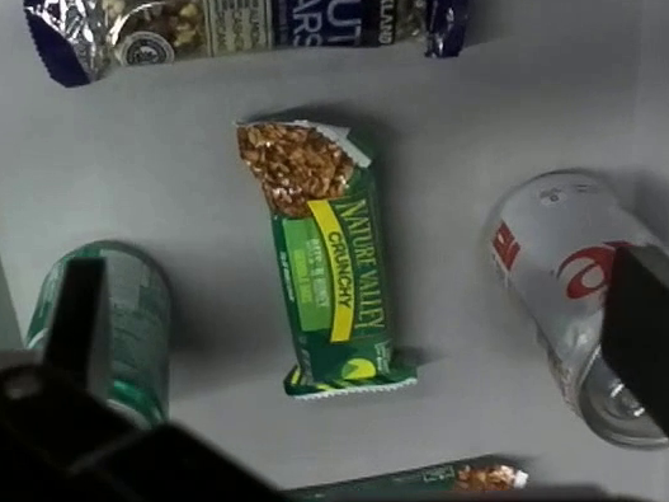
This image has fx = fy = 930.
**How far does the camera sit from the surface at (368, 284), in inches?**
Roughly 15.1 in from the viewpoint.

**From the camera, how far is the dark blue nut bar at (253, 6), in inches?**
Depth: 12.9 in.

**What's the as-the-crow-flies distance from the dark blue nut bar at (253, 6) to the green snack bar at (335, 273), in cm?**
Looks like 11.4 cm.

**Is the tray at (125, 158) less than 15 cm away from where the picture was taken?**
no

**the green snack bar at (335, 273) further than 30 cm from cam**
yes

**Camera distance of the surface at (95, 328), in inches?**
The depth is 5.1 in.

